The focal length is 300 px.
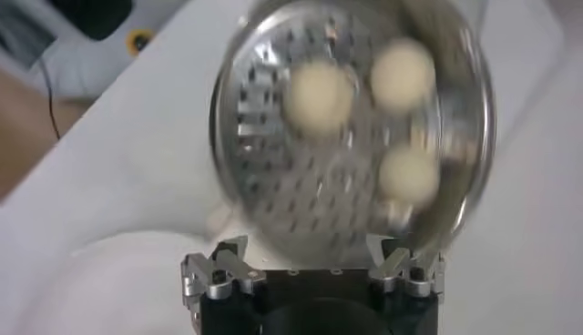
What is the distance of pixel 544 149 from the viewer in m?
0.631

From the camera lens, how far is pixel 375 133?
362 millimetres

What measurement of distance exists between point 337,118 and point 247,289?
0.665ft

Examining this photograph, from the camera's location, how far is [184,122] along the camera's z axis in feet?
1.407

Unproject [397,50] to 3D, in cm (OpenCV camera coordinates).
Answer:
(11.5, -13.4, 33.6)

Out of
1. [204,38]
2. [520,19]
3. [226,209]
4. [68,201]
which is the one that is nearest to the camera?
[226,209]

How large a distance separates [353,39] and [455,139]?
16.7cm

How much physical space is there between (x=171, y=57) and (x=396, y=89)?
306 mm

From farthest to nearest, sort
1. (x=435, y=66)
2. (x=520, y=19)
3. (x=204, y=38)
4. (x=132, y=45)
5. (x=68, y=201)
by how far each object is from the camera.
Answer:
(x=132, y=45)
(x=520, y=19)
(x=204, y=38)
(x=68, y=201)
(x=435, y=66)

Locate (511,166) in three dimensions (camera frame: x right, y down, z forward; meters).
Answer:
(0.441, -0.010, 0.610)

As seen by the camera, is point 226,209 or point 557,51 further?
point 557,51

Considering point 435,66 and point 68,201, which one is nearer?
point 435,66

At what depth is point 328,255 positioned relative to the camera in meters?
0.344

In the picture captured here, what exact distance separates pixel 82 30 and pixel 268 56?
2.575 feet

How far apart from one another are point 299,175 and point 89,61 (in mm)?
822

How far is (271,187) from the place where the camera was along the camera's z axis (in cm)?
32.3

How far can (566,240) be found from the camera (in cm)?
66.5

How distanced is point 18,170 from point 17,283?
0.823 metres

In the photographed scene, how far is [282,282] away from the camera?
0.153m

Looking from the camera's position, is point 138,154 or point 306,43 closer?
point 306,43

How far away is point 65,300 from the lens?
1.275 feet

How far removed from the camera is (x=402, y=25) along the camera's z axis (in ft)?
1.138

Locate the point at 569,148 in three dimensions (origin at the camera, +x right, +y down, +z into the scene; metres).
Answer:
(0.595, -0.048, 0.648)
